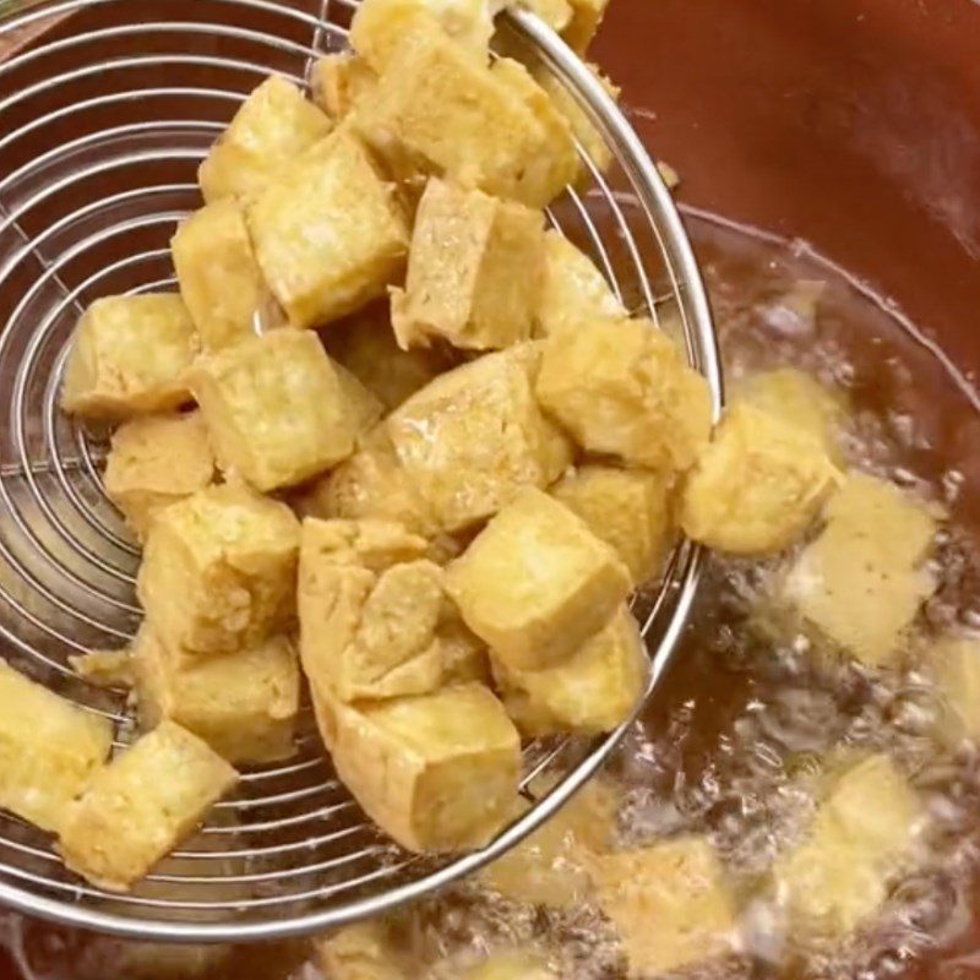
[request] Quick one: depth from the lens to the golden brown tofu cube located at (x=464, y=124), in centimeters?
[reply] Approximately 35.3 centimeters.
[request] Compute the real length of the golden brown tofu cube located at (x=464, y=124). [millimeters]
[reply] Approximately 33 millimeters.
